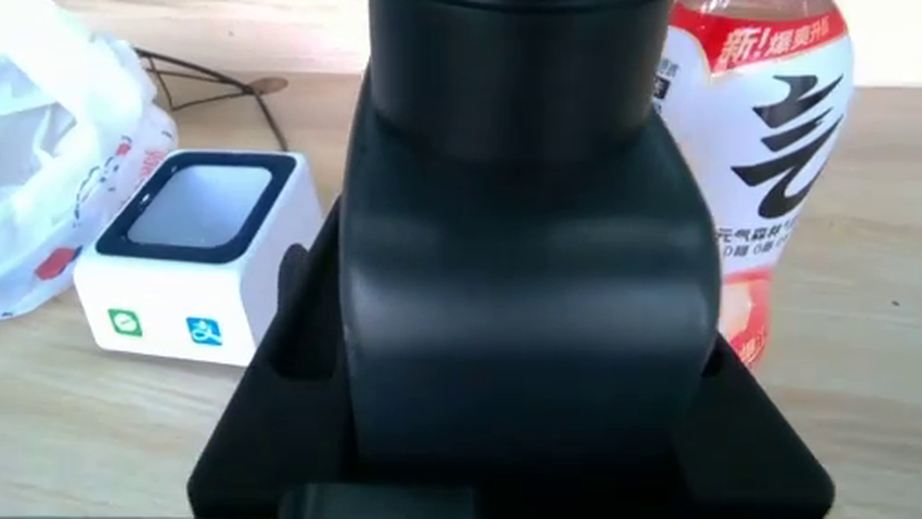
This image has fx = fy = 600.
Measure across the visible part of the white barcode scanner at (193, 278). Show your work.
Actual size ≈ 12.4 cm
Edges: (185, 359), (208, 152)
Size in pixels = √((208 − 185)² + (359 − 152)²) = 208 px
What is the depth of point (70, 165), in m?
0.391
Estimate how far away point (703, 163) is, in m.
0.197
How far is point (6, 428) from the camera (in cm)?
30.6
